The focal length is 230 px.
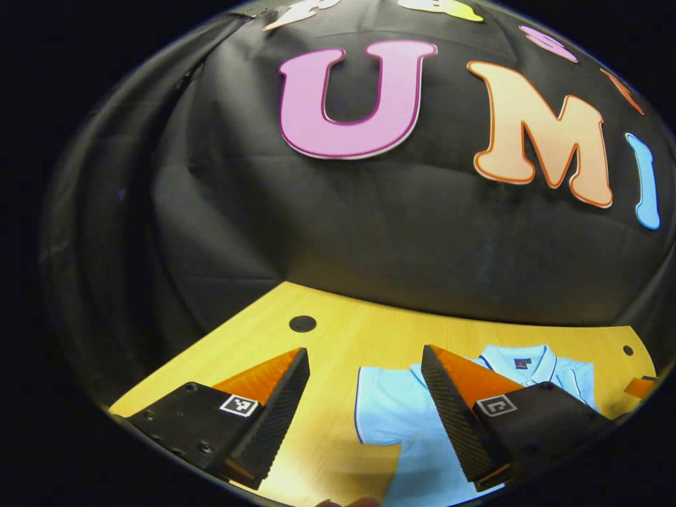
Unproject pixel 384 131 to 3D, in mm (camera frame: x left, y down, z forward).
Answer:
(-65, -215, 295)

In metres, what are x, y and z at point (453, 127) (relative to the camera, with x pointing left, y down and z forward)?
(-0.166, -0.222, 0.259)

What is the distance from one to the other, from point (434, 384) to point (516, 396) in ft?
0.185

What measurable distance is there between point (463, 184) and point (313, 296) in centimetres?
38.1

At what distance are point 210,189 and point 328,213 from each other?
0.315 meters

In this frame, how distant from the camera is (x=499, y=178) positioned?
26.2 centimetres

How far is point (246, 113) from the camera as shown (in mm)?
357

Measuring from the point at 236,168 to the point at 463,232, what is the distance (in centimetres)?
46.1

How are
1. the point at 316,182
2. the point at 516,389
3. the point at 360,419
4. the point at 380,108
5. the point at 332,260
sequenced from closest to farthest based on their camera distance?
the point at 516,389
the point at 360,419
the point at 380,108
the point at 316,182
the point at 332,260

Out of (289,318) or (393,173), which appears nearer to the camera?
(393,173)

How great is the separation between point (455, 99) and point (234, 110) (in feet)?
1.444

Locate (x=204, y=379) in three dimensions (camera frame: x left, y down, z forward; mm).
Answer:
(207, 205, 237)

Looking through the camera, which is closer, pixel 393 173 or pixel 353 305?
pixel 393 173

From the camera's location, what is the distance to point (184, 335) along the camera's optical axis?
56.4 centimetres

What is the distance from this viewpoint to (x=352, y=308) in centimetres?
43.6

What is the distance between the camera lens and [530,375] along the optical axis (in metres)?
0.208

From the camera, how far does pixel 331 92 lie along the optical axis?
0.300 metres

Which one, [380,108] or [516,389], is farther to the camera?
[380,108]

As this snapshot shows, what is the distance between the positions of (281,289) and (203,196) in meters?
0.322

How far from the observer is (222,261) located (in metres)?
0.516

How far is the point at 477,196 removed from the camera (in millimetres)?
289

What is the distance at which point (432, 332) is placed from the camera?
359 mm

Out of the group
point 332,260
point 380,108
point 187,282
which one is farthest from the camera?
point 187,282
